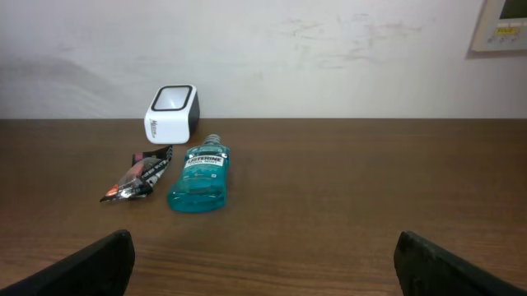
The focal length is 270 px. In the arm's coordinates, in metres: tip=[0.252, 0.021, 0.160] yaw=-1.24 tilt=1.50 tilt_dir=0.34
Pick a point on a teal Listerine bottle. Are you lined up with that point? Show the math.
Teal Listerine bottle: at (198, 192)
Where the gripper would land if lowered straight down: below the picture
Offset right in the picture ≈ -0.092 m
Offset up in the picture ≈ 0.212 m
Picture right, in the arm's axes = (cos(yaw), sin(yaw)) = (cos(-1.24), sin(-1.24)) = (0.325, -0.946)
Picture up, in the arm's axes = (-sin(yaw), cos(yaw)) = (0.946, 0.325)
Move = offset right * picture right + offset up * picture up = -0.092 * (0.325, -0.946) + 0.212 * (0.946, 0.325) = (0.171, 0.156) m
New position = tip + move = (0.252, 0.021) + (0.171, 0.156) = (0.423, 0.177) m
Distance to move = sqrt(0.171^2 + 0.156^2) = 0.231 m
Lined up (within 0.02 m)? 0.231 >= 0.02, so no
